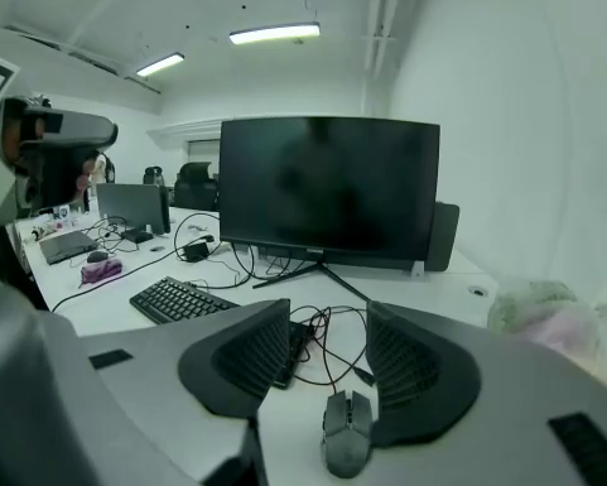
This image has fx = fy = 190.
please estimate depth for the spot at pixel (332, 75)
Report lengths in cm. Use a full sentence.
From the lens, the spot at pixel (332, 75) is about 243.8 cm away.

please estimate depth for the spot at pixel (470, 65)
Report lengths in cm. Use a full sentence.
The depth of the spot at pixel (470, 65) is 49.9 cm.

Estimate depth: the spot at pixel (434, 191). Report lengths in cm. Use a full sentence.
The spot at pixel (434, 191) is at a depth of 40.4 cm.

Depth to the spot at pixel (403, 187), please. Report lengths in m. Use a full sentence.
The spot at pixel (403, 187) is at a depth of 0.421 m.

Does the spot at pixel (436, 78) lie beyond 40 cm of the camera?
Yes

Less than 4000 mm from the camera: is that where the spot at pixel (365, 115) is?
Yes

